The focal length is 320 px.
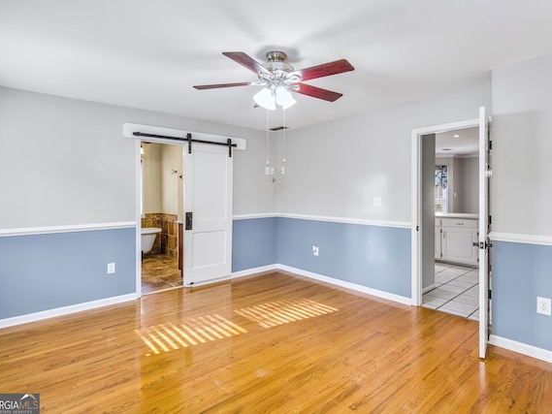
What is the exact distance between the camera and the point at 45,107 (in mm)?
3420

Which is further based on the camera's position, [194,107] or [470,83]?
[194,107]

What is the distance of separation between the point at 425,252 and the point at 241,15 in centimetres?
353

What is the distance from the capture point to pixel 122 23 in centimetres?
204

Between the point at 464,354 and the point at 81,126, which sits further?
the point at 81,126

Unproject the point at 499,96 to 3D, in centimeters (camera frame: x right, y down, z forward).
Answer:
(193, -95, 265)

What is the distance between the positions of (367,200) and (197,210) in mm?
2364

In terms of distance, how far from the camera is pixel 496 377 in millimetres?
2202

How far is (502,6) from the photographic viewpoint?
1767mm

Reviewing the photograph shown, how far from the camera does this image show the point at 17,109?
3284 millimetres

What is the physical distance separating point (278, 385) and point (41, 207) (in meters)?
3.03

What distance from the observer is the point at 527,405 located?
1.90 m

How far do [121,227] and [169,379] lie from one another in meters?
2.21

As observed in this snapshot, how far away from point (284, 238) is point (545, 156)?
3.68 m

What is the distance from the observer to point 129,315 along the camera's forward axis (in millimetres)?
3498

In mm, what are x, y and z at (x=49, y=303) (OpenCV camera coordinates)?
(-2391, 1030, 3444)

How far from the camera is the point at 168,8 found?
6.10ft

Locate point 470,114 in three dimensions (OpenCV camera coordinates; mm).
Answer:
(1976, -937, 3131)

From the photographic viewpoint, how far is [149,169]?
6.79 metres

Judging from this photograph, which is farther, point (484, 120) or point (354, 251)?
point (354, 251)

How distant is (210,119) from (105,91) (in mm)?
1475

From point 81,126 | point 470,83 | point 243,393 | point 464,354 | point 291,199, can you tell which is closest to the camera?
point 243,393

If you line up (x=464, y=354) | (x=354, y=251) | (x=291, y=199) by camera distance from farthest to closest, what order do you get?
1. (x=291, y=199)
2. (x=354, y=251)
3. (x=464, y=354)
